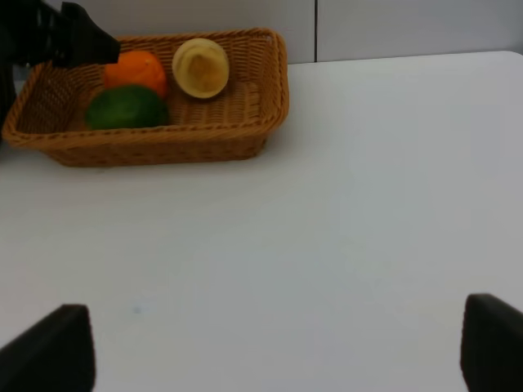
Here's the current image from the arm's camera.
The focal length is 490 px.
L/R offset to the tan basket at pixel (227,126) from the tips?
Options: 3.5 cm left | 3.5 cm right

3.5 cm left

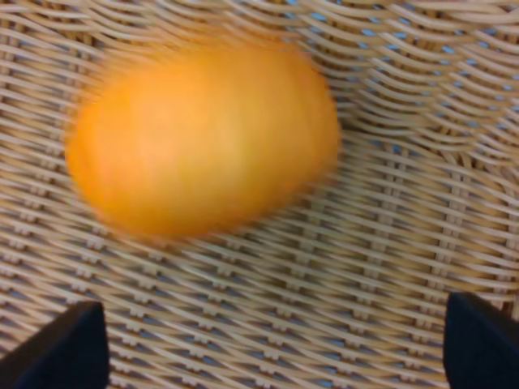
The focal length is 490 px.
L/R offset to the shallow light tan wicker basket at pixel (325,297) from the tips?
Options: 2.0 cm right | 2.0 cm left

2.0 cm right

